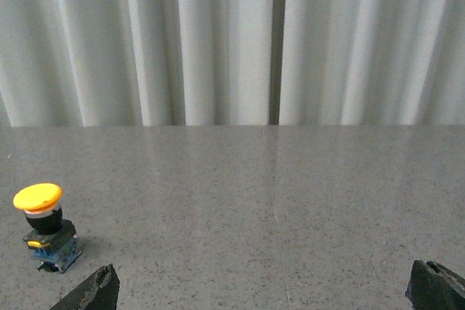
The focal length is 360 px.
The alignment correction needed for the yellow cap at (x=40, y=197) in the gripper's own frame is 0.165 meters left and 0.088 meters down.
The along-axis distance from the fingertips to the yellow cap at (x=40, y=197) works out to 0.188 meters.
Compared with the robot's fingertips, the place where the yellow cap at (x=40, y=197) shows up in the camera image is higher.
